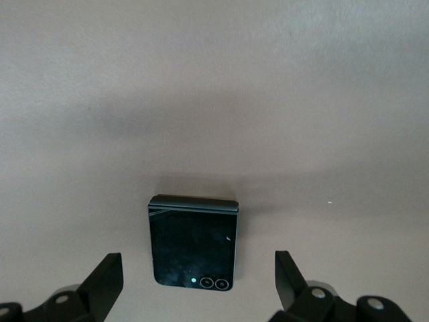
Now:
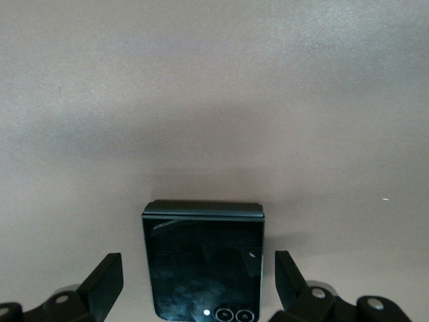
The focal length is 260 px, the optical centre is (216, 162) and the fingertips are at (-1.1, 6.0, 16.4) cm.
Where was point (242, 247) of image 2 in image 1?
[221, 233]
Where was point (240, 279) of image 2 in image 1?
[219, 256]
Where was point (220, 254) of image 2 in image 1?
[205, 237]
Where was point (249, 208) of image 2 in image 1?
[228, 204]
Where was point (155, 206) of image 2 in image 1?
[158, 199]
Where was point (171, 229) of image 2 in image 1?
[169, 217]
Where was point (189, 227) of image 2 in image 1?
[183, 216]
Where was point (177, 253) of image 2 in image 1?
[173, 235]
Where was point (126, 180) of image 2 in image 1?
[136, 178]
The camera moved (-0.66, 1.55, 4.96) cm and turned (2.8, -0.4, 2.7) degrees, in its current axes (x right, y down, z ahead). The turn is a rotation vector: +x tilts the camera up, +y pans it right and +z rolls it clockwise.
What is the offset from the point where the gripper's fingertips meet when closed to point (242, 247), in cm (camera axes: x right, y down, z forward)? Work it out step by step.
Match in image 1: (221, 233)
Lens distortion: small
Corrected for the turn = (221, 233) rotated by (-2.8, 0.4, -2.7) degrees = (227, 246)
Disparity in x = 227 - 242 = -15 px
Pixels from centre = 227 - 216 = 11 px
Depth = (focal length · move right - pixels from centre · move ahead) / disparity = (260 · (-0.66) - 11 · 4.96) / (-15) = (-171.6 - 54.56) / (-15) = -226.16 / (-15) = 15.1 cm
Right of the camera = (x - centre x) · depth / focal length = (242 - 216) · 15.1 / 260 = 1.5 cm
Down from the camera = (y - centre y) · depth / focal length = (247 - 162) · 15.1 / 260 = 4.9 cm
From the fingertips = (right, down, depth) - fingertips = (1.5, 4.9, 15.1) - (-1.1, 6.0, 16.4) = (2.6, -1.1, -1.3) cm
Between the fingers? maybe
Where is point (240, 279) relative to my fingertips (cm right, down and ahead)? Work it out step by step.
Match in image 1: (219, 256)
Lens distortion: small
Corrected for the turn = (219, 256) rotated by (-2.8, 0.4, -2.7) degrees = (226, 270)
Disparity in x = 226 - 240 = -14 px
Pixels from centre = 226 - 216 = 10 px
Depth = (focal length · move right - pixels from centre · move ahead) / disparity = (260 · (-0.66) - 10 · 4.96) / (-14) = (-171.6 - 49.6) / (-14) = -221.2 / (-14) = 15.8 cm
Right of the camera = (x - centre x) · depth / focal length = (240 - 216) · 15.8 / 260 = 1.5 cm
Down from the camera = (y - centre y) · depth / focal length = (279 - 162) · 15.8 / 260 = 7.1 cm
From the fingertips = (right, down, depth) - fingertips = (1.5, 7.1, 15.8) - (-1.1, 6.0, 16.4) = (2.6, 1.1, -0.6) cm
Between the fingers? maybe
